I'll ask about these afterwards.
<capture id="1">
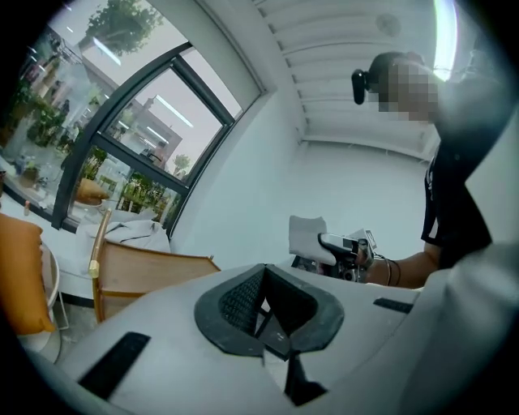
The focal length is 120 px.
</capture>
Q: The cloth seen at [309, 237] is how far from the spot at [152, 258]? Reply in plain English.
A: Looks like 68.0 cm.
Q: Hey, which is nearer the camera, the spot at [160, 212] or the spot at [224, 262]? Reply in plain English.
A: The spot at [160, 212] is nearer.
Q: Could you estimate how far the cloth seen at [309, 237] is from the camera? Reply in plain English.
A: It's roughly 22.7 cm from the lens.
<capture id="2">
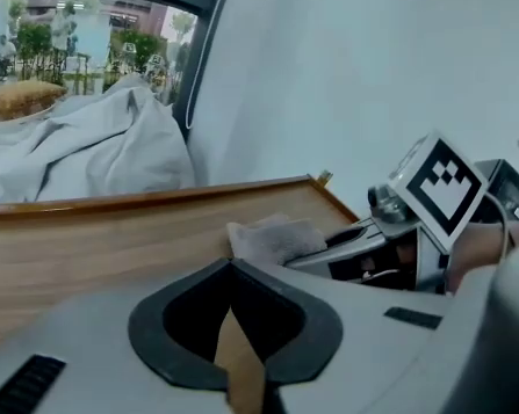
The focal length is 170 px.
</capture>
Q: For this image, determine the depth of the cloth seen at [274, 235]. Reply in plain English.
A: I'd estimate 18.8 cm.
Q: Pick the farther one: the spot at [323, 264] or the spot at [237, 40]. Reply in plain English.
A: The spot at [237, 40] is deeper.
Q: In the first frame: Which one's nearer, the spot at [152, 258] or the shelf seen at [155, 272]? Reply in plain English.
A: It looks like the shelf seen at [155, 272] is nearer.
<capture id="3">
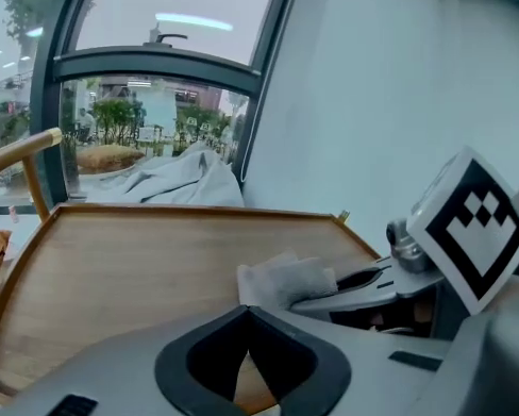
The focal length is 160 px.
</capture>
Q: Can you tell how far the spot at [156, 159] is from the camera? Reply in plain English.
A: Approximately 69.8 cm.
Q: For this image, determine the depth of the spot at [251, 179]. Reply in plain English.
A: Estimated at 69.5 cm.
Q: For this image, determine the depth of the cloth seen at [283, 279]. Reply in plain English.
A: Looks like 14.7 cm.
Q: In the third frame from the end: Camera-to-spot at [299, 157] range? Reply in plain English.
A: Depth: 196.4 cm.
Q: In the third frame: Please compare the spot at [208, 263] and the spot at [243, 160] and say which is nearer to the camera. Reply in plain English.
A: That would be the spot at [208, 263].
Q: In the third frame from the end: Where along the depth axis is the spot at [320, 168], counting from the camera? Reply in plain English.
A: It's about 175.6 cm away.
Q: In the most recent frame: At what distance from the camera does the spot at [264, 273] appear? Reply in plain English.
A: Approximately 16.0 cm.
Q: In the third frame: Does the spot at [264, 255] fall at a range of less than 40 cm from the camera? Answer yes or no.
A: Yes
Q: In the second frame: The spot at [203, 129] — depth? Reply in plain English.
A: Maybe 46.7 cm.
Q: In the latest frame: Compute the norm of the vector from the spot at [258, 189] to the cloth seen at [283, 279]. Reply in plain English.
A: roughly 53.5 cm
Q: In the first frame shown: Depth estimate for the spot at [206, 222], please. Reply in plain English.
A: Its depth is about 92.4 cm.
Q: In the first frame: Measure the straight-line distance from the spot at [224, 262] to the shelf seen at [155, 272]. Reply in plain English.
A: It comes to 88.0 cm.
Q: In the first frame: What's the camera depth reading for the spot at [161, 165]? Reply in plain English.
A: Depth: 77.5 cm.
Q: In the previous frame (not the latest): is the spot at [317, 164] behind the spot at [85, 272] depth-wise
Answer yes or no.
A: Yes
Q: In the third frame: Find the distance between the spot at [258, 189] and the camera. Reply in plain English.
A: 66.0 cm, roughly.
